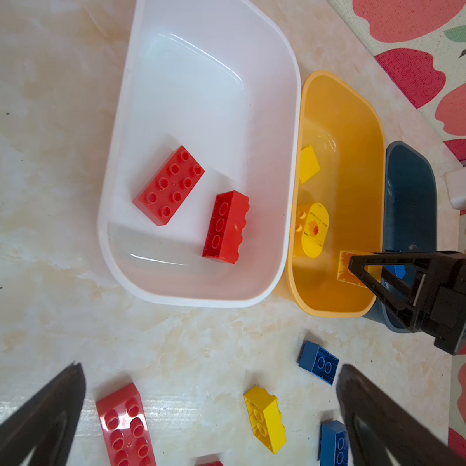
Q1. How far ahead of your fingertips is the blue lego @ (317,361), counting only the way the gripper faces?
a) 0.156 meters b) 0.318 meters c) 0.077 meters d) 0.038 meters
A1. a) 0.156 meters

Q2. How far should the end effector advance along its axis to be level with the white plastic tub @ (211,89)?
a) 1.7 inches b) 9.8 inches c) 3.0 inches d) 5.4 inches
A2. b) 9.8 inches

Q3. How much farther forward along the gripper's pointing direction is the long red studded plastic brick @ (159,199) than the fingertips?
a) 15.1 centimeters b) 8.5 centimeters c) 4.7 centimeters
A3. a) 15.1 centimeters

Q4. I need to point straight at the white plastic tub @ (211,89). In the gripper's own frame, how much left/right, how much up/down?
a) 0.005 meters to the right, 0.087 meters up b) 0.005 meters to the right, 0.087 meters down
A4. a) 0.005 meters to the right, 0.087 meters up

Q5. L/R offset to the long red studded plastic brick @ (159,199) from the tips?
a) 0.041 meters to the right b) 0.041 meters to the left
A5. b) 0.041 meters to the left

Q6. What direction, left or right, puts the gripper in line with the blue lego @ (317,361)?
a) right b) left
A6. a) right

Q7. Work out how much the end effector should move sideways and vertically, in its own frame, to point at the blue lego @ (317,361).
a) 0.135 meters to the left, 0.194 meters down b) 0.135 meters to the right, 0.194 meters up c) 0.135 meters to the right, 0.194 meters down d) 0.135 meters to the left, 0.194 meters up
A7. c) 0.135 meters to the right, 0.194 meters down

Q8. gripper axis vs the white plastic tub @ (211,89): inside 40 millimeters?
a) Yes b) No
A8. b) No

